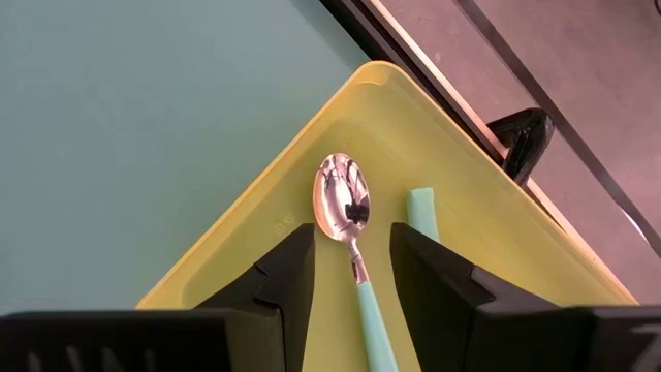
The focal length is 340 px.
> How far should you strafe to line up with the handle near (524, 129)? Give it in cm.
Best guess: 13.7 centimeters to the right.
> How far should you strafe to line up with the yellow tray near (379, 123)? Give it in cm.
Best guess: 2.3 centimeters to the right.
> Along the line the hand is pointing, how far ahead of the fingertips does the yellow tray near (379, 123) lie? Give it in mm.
About 129 millimeters along the axis.
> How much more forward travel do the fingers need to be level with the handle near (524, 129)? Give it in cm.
That'd be 15.6 centimeters.
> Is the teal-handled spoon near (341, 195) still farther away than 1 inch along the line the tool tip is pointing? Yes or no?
yes
